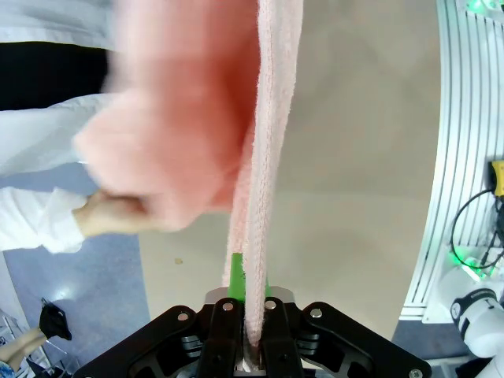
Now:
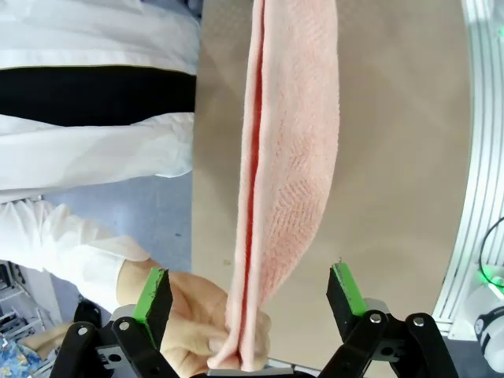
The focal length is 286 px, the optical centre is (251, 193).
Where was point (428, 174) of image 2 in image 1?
[393, 152]
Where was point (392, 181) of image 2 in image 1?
[353, 161]
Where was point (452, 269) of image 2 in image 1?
[422, 252]
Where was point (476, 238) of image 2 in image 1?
[446, 218]
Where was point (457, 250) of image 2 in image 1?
[426, 232]
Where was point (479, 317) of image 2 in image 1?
[455, 301]
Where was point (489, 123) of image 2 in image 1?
[457, 96]
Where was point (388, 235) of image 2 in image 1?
[352, 221]
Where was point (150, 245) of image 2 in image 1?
[104, 241]
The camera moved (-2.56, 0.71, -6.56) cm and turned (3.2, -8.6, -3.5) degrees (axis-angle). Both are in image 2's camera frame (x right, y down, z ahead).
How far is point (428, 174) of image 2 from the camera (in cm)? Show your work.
Match in image 1: (393, 152)
Lens distortion: too large to triangulate
Estimated depth ≈ 47.3 cm
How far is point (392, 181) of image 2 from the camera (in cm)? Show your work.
Match in image 1: (353, 161)
Lens distortion: too large to triangulate
Estimated depth ≈ 50.3 cm
